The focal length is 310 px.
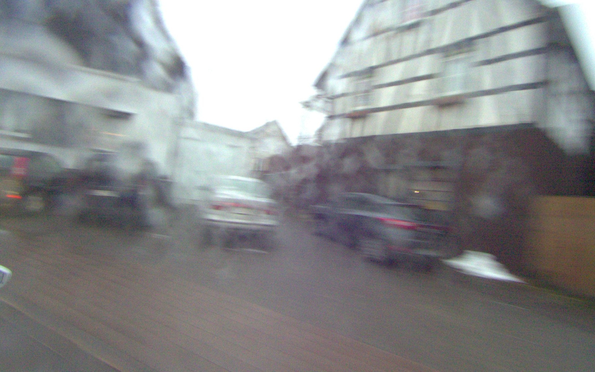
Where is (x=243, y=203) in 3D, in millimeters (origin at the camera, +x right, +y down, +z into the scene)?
(-1188, 184, 6516)

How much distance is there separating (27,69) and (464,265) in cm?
1441

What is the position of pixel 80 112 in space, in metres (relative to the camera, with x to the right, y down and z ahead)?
(-7.57, -2.71, 10.59)

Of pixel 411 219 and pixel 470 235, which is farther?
pixel 470 235

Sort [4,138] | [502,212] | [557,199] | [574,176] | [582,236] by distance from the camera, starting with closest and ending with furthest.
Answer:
[582,236]
[557,199]
[502,212]
[574,176]
[4,138]

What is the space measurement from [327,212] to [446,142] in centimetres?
374

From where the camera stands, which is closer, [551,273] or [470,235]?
[551,273]

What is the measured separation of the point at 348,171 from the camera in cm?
1103

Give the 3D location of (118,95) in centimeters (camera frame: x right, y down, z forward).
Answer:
(-648, -342, 1096)

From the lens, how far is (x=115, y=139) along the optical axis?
11138 mm

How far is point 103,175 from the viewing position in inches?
294

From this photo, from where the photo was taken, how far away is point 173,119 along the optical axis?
11.5 meters

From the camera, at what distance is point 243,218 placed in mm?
6530

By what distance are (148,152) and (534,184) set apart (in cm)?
1170

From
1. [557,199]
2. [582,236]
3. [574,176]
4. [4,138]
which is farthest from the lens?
[4,138]

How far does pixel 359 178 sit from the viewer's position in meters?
10.5

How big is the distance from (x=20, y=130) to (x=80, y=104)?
82.8 inches

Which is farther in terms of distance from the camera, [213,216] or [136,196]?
[136,196]

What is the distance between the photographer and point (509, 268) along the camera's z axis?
6967 mm

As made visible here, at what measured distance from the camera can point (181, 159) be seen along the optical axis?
11.8 m

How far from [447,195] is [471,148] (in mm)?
1384

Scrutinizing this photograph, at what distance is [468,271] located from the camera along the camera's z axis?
714cm

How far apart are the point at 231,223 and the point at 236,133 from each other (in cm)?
661
